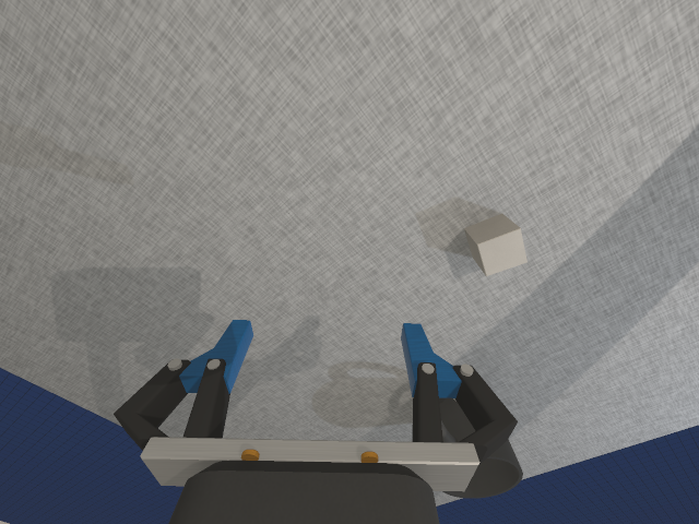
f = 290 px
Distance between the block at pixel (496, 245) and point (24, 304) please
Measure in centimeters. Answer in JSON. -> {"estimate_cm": 42.3}
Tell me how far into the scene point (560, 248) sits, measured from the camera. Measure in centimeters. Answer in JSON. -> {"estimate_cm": 23.0}
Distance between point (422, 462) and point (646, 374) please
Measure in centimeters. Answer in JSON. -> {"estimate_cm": 36.8}
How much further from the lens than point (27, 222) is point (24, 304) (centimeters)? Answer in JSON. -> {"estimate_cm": 4.3}
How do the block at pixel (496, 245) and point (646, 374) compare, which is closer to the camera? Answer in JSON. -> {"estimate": "block at pixel (496, 245)"}
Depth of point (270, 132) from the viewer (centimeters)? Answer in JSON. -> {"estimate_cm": 19.3}
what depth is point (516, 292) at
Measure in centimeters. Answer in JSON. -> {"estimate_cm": 25.2}
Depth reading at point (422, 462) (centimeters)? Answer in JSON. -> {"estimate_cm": 8.2}
